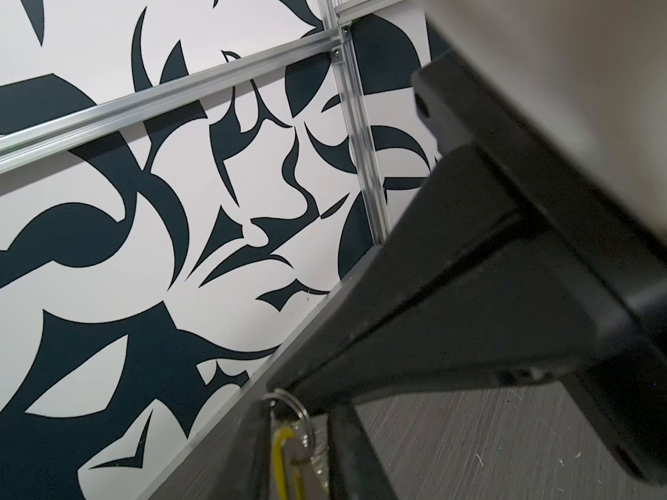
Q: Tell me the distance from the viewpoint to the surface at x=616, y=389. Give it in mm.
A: 102
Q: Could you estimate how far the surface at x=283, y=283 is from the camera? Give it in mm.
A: 661
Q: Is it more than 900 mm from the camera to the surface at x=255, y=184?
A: Nope
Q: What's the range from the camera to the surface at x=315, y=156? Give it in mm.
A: 694
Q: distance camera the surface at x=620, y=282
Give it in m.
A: 0.068
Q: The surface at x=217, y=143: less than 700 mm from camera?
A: Yep
